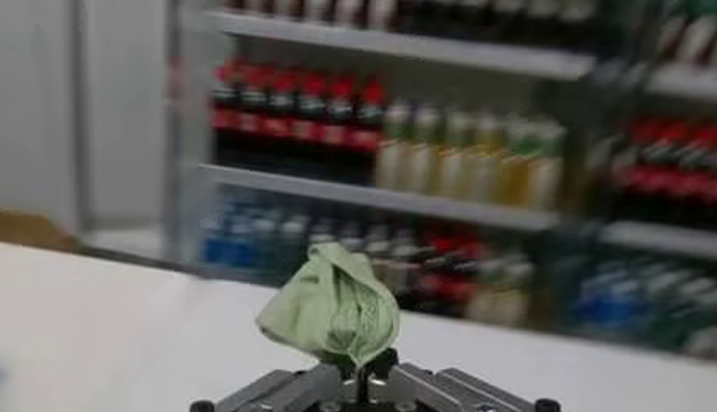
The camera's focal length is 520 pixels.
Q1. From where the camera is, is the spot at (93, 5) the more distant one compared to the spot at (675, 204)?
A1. yep

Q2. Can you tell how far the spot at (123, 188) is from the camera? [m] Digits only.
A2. 1.97

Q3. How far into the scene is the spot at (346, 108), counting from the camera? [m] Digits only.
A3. 1.25

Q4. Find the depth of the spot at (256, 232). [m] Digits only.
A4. 1.33

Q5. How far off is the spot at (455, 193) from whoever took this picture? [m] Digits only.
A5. 1.29

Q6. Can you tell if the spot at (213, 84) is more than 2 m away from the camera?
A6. nope

